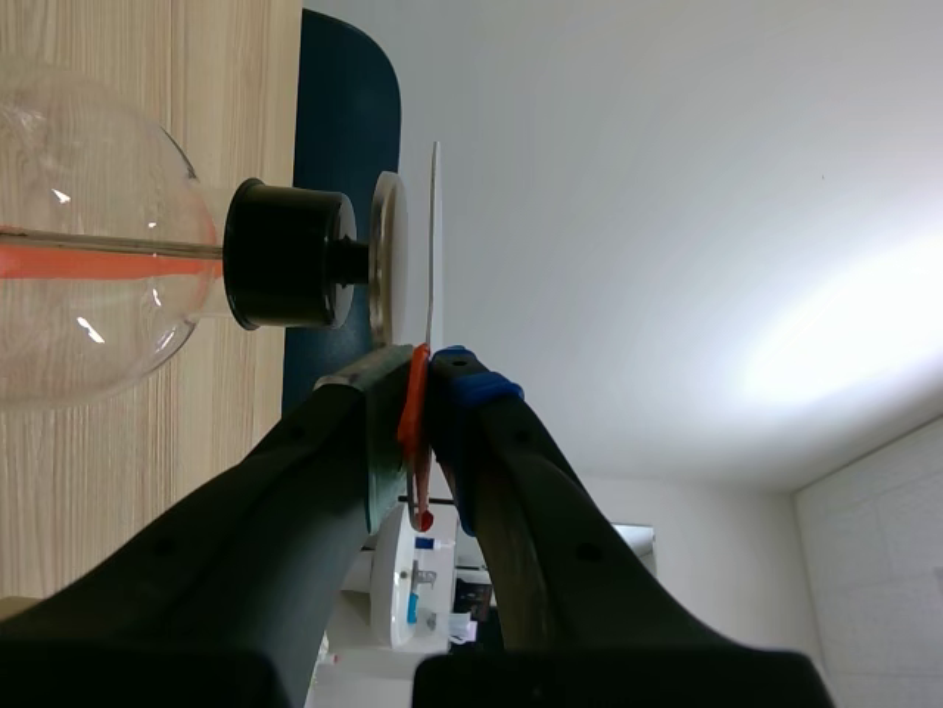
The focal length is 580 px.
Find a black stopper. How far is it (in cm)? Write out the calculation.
Pixel: (296, 261)
Opposite edges: (295, 189), (295, 326)
Span in the image = 326 − 189 = 137 px
Real span ≈ 3.4 cm
Depth = focal length × real span / span in the image = 580 × 3.4 / 137 = 14.4 cm
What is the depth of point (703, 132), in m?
1.07
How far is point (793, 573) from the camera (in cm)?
240.1
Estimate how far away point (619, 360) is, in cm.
175.1
